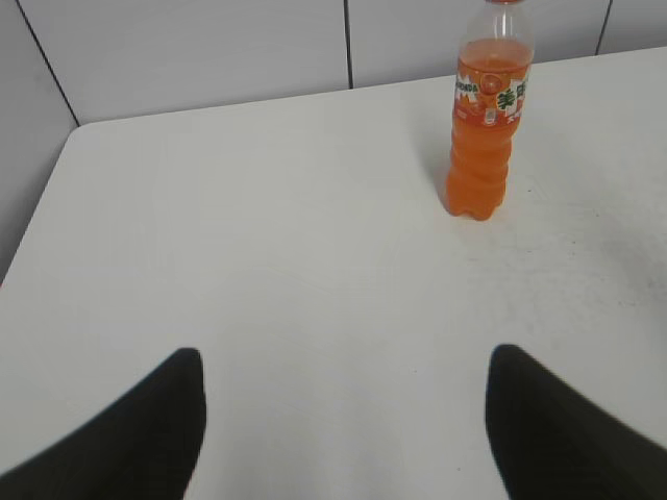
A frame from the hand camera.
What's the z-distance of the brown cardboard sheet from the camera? no brown cardboard sheet in this image
At which pixel can you see the bottle, and how far away, in centimetres? (485, 125), 44.6 cm
Need depth of pixel (117, 429) from the camera. 8.1 cm
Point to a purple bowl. purple bowl not found
